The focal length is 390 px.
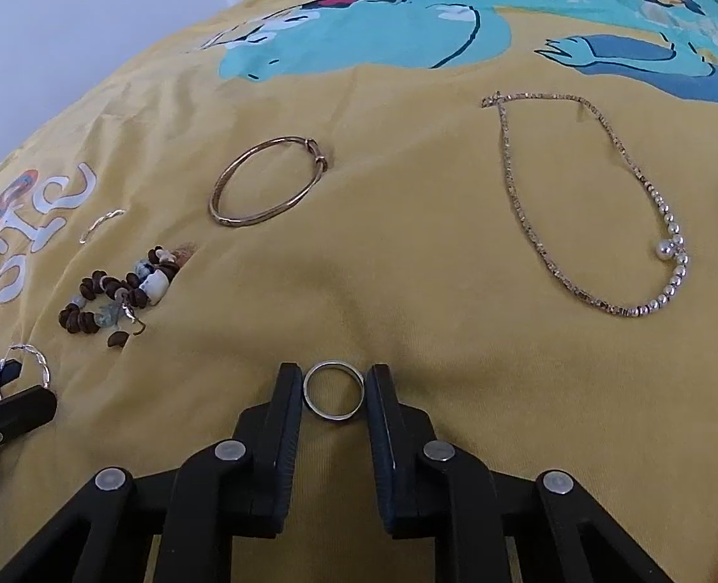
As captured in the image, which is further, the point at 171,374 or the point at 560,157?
the point at 560,157

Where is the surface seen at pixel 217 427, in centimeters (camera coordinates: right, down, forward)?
(-4.4, 4.4, 11.4)

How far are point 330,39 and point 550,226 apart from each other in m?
0.322

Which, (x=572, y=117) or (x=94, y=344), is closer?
(x=94, y=344)

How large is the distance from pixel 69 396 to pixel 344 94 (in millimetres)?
235

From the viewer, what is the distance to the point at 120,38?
4.051ft

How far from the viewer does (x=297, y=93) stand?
25.4 centimetres

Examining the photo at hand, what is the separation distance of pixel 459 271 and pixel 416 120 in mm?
108

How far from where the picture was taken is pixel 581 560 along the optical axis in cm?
4.6

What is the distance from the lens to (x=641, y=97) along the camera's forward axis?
6.91 inches

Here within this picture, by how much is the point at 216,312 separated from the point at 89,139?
1.037 ft

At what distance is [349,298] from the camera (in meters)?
0.138

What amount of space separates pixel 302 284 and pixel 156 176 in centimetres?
16.0

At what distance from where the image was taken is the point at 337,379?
11.9 cm

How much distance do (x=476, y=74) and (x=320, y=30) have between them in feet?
0.807

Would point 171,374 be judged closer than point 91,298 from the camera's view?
Yes

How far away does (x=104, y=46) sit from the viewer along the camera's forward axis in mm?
1181

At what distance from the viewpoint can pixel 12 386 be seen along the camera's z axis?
0.450 feet

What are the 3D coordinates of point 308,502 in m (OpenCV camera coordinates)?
(-0.013, 0.058, 0.096)

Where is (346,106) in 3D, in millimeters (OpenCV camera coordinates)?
(-7, -115, 226)

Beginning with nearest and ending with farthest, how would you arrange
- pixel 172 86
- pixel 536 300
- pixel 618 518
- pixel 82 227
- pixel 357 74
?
pixel 618 518
pixel 536 300
pixel 82 227
pixel 357 74
pixel 172 86

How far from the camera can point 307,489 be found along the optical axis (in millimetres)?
99

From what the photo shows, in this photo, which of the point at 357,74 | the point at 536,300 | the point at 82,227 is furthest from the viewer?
the point at 357,74
